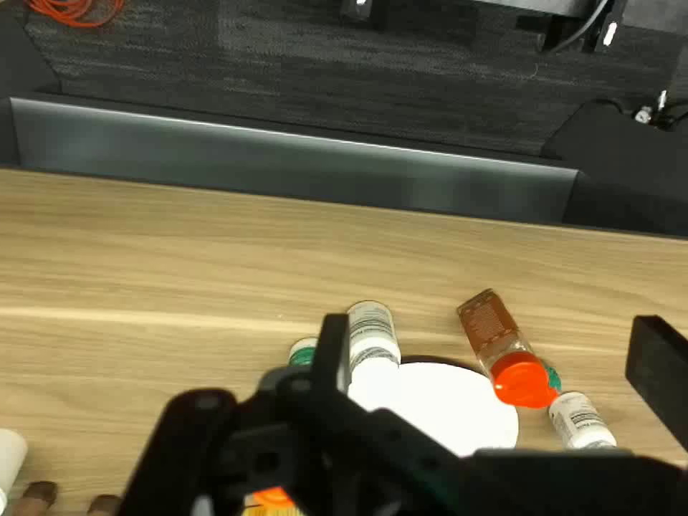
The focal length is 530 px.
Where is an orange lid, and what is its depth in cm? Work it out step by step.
Position in the image: (519, 371)
Endpoints: (506, 354), (534, 408)
Size in pixels = sqrt((534 - 506)^2 + (408 - 354)^2) = 61 px
True size: about 5.0 cm
Depth = focal length * true size / size in pixels = 530 * 5.0 / 61 = 43.4 cm
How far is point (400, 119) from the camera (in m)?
1.477
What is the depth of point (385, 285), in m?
0.478
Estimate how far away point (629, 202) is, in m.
1.087
